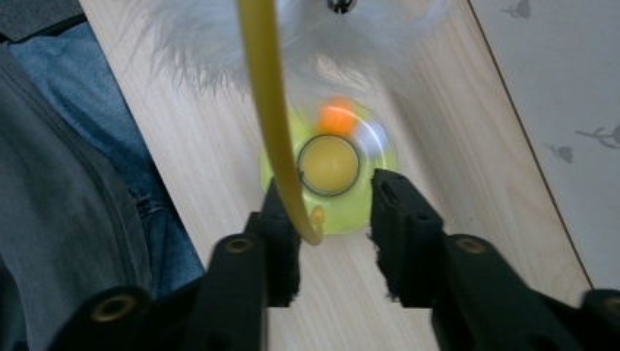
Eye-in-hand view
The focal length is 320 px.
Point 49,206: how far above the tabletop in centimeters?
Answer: 2.5
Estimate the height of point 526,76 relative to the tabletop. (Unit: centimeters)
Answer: 2.9
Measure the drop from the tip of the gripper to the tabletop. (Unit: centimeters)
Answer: 13.2
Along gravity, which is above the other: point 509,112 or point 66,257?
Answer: point 66,257
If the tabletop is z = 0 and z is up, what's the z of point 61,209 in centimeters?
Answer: 2.1
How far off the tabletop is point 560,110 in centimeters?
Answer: 4.5
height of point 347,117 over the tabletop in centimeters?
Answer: 5.5
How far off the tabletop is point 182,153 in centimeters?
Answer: 0.0
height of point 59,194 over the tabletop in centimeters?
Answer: 1.6
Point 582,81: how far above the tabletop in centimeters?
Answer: 6.6
